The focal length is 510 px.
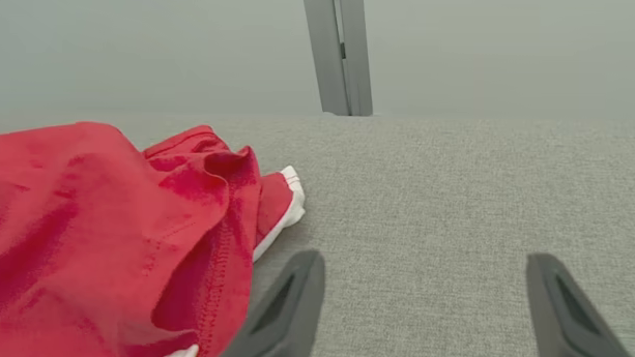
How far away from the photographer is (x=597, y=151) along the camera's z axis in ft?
1.080

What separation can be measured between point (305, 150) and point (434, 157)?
0.091 meters

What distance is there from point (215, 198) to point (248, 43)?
53.4 centimetres

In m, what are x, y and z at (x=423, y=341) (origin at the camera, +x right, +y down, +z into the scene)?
(0.044, 0.068, 0.205)

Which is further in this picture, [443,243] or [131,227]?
[443,243]

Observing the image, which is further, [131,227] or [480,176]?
[480,176]

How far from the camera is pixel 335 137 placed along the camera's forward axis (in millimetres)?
391

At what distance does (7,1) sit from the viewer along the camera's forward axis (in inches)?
31.80

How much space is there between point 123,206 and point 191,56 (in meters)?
0.570

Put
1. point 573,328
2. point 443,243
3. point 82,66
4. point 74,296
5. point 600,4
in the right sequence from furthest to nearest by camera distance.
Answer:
point 82,66, point 600,4, point 443,243, point 74,296, point 573,328

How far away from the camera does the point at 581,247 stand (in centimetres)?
23.9

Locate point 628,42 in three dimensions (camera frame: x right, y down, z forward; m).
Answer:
(0.380, -0.169, 0.591)

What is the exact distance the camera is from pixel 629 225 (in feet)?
0.817

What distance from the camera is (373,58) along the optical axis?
70.5cm

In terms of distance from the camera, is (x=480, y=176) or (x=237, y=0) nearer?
(x=480, y=176)

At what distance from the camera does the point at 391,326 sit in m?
0.215

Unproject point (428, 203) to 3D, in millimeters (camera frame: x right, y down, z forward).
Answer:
(64, 14, 289)

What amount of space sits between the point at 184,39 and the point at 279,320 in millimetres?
727

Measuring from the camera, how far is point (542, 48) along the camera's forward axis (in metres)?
0.627

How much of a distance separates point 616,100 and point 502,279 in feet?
1.720

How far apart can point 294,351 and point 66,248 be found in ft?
0.594

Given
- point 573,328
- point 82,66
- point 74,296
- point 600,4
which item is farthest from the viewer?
point 82,66

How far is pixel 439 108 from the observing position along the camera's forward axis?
0.708 metres
